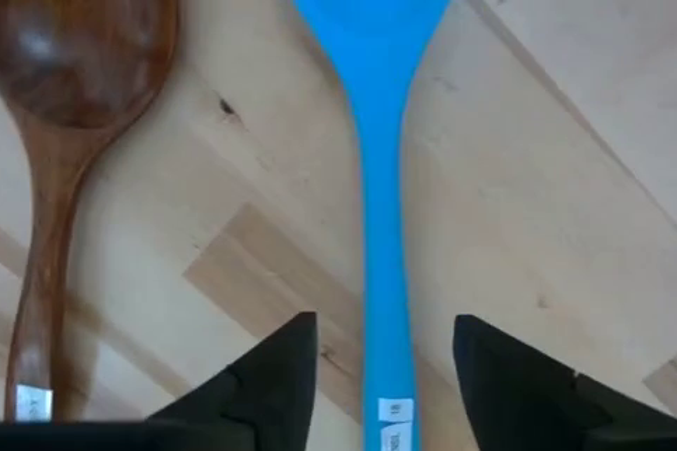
If this photo were rotated 90 degrees counterclockwise, would the blue spoon near (379, 210) be above or below the wooden spoon near (42, 168)? -> above
Dragging the mouse pointer from the blue spoon near (379, 210) to the wooden spoon near (42, 168) in this image, which way would it move, left or right? -> left
